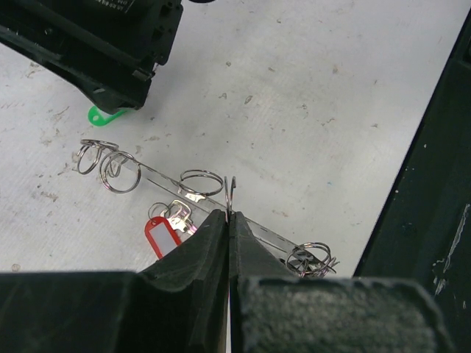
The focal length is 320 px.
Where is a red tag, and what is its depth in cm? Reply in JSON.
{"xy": [162, 237], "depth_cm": 26.1}
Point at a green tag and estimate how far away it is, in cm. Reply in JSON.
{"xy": [97, 121], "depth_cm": 29.1}
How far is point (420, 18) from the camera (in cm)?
35.1
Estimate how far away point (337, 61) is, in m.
0.33
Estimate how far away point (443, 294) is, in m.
0.26
